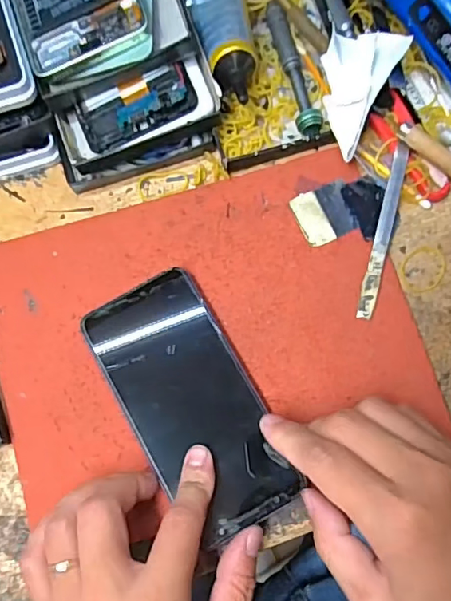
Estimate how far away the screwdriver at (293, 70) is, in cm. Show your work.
Edge pixels: (267, 6), (316, 140)
Physical span across the line of sight ≈ 9.2 cm
Span in the image = √((316 - 267)² + (140 - 6)²) = 143 px
Focal length ≈ 520 px
Distance from the camera = focal length · physical span / span in the image = 520 · 9.2 / 143 = 33.5 cm
